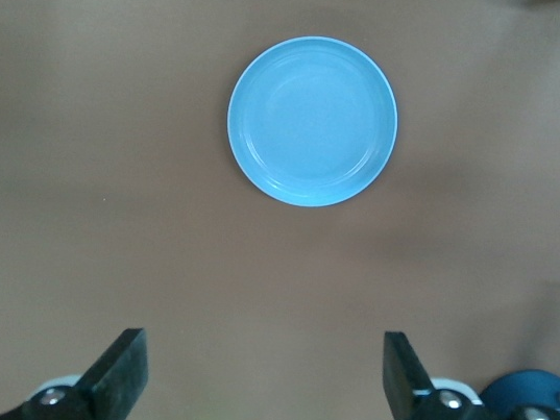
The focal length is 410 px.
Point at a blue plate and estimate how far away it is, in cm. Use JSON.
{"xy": [312, 109], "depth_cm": 48.4}
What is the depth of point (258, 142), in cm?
49.5
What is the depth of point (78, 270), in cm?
55.8
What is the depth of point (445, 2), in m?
0.451
